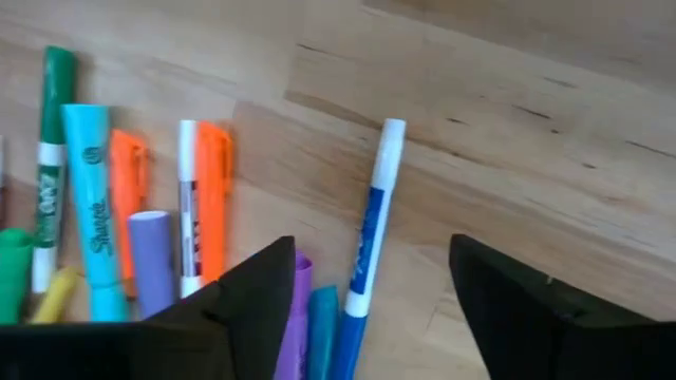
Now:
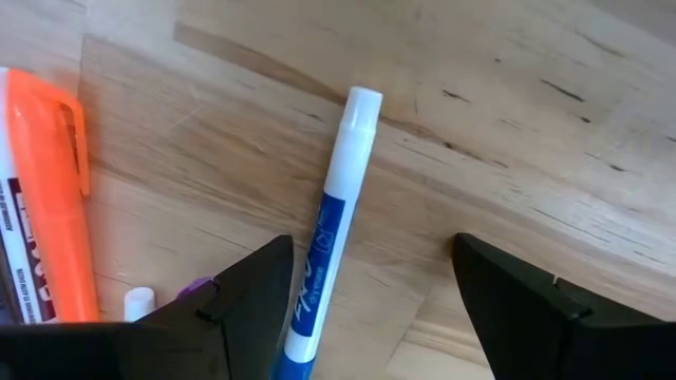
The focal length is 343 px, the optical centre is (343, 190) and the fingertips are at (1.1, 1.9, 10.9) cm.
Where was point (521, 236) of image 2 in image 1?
[518, 221]
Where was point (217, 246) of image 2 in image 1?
[299, 228]
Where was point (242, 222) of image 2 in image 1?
[317, 211]
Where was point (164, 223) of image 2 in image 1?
[269, 212]
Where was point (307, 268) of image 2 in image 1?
[360, 240]
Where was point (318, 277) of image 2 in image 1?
[367, 246]
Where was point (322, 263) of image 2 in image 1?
[370, 236]
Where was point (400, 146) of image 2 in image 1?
[422, 156]
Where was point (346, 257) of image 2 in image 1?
[387, 235]
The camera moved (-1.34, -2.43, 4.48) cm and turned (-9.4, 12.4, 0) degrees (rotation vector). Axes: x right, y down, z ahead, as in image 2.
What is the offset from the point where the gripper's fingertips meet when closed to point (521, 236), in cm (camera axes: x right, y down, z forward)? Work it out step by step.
In image 1: (518, 221)
Lens distortion: small
Corrected for the turn = (518, 221) rotated by (9.4, -12.4, 0) degrees = (432, 164)
Shift in x = 432 - 521 = -89 px
Pixels from centre = 432 - 343 = 89 px
Depth = (focal length · move right - pixels from centre · move ahead) / shift = (343 · (-1.34) - 89 · 4.48) / (-89) = (-459.62 - 398.72) / (-89) = -858.34 / (-89) = 9.6 cm
Right of the camera = (x - centre x) · depth / focal length = (521 - 343) · 9.6 / 343 = 5.0 cm
Down from the camera = (y - centre y) · depth / focal length = (236 - 190) · 9.6 / 343 = 1.3 cm
Offset = (right, down, depth) - fingertips = (5.0, 1.3, 9.6) - (1.1, 1.9, 10.9) = (3.9, -0.6, -1.3) cm
Would closing now pinch that exact spot? maybe
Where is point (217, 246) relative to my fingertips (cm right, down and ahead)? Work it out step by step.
In image 1: (299, 228)
Lens distortion: small
Corrected for the turn = (299, 228) rotated by (9.4, -12.4, 0) degrees = (220, 172)
Shift in y = 172 - 246 = -74 px
Pixels from centre = 172 - 190 = -18 px
Depth = (focal length · move down - pixels from centre · move ahead) / shift = (343 · (-2.43) - (-18) · 4.48) / (-74) = (-833.49 - (-80.64)) / (-74) = -752.85 / (-74) = 10.2 cm
Right of the camera = (x - centre x) · depth / focal length = (217 - 343) · 10.2 / 343 = -3.7 cm
Down from the camera = (y - centre y) · depth / focal length = (246 - 190) · 10.2 / 343 = 1.7 cm
Offset = (right, down, depth) - fingertips = (-3.7, 1.7, 10.2) - (1.1, 1.9, 10.9) = (-4.8, -0.2, -0.7) cm
Would closing now pinch that exact spot? maybe
